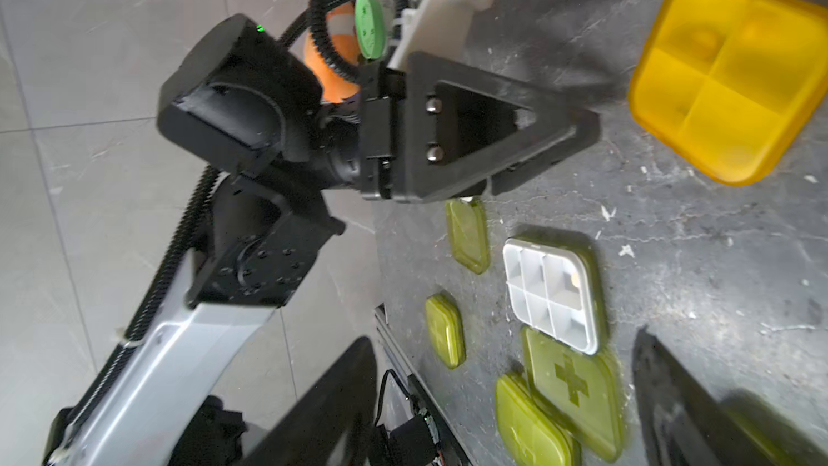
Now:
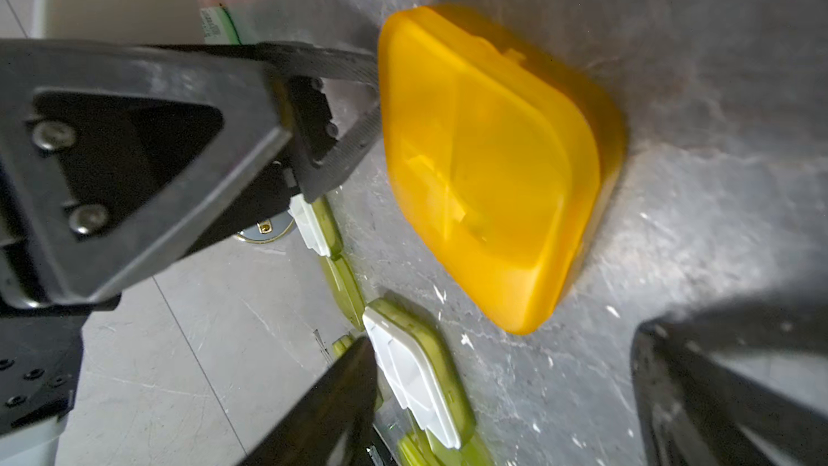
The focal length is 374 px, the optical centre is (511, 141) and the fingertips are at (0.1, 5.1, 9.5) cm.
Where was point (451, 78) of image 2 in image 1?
[727, 11]
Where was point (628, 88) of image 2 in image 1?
out of view
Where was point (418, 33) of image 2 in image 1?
out of view
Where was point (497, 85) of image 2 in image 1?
[779, 7]
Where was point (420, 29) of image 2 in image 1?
out of view
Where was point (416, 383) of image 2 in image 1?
[566, 290]
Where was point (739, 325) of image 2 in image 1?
out of view
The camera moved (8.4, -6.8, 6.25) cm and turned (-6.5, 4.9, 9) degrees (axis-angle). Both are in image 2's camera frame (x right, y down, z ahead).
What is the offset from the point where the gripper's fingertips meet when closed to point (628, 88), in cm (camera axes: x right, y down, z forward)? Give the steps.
Same point in image 1: out of view, so can't triangulate
Estimated depth ≈ 8.1 cm
Right of the camera = (x - centre x) * depth / focal length = (628 - 511) * 8.1 / 374 = 2.5 cm
Down from the camera = (y - centre y) * depth / focal length = (88 - 141) * 8.1 / 374 = -1.1 cm
From the fingertips = (right, down, depth) - fingertips = (2.5, -1.1, 8.1) - (0.1, 5.1, 9.5) = (2.4, -6.2, -1.4) cm
Is that point where the fingertips would close? no
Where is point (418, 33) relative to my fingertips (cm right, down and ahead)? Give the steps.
Same point in image 1: out of view, so can't triangulate
Estimated depth ≈ 9.4 cm
Right of the camera ≈ -2.3 cm
Down from the camera ≈ -2.5 cm
From the fingertips = (right, down, depth) - fingertips = (-2.3, -2.5, 9.4) - (0.1, 5.1, 9.5) = (-2.4, -7.6, -0.1) cm
Is that point where the fingertips would close? no
